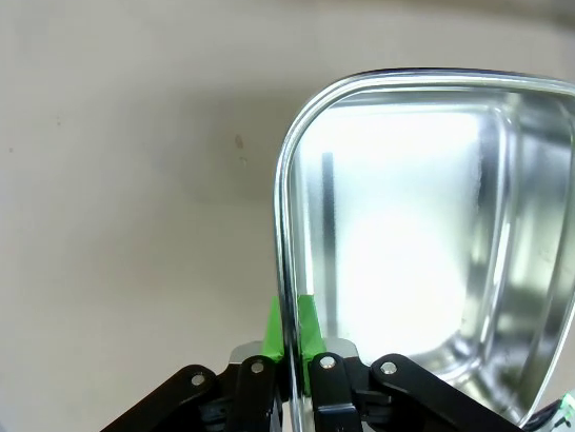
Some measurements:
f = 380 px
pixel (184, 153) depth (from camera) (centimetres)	27.8
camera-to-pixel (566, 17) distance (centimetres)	31.3
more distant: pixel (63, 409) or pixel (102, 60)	pixel (63, 409)
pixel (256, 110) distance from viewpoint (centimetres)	28.1
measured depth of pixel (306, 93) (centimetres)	28.5
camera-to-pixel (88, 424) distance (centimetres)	31.1
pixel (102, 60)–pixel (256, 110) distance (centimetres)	12.7
